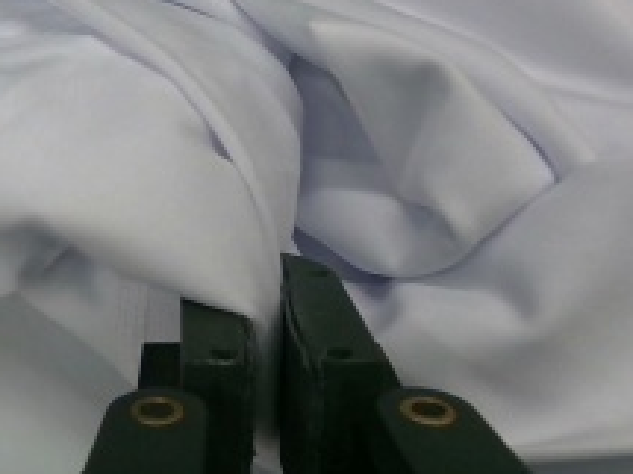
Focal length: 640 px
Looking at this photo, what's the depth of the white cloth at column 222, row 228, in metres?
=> Approximately 0.093 metres.
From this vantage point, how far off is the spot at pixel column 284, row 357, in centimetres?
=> About 8.7 centimetres from the camera.
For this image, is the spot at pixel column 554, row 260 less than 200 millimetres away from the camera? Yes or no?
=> yes
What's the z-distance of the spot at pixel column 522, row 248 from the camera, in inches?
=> 4.3 inches.
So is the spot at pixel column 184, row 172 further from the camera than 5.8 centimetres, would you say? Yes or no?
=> yes
